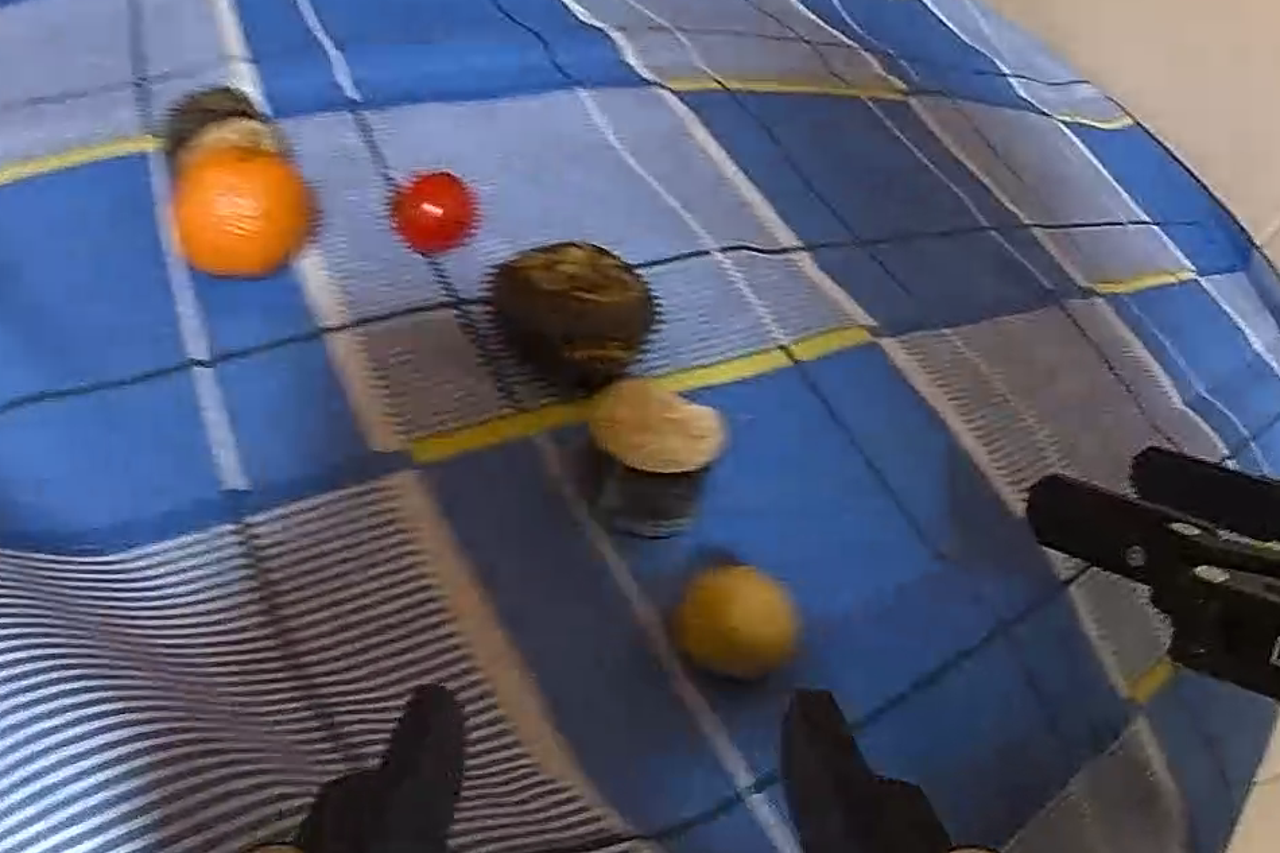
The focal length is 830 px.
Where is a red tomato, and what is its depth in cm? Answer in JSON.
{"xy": [435, 208], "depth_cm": 23.2}
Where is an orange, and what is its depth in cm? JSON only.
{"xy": [240, 208], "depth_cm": 20.0}
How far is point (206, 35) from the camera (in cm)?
27.8
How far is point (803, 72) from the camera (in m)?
0.39
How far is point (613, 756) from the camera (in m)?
0.17
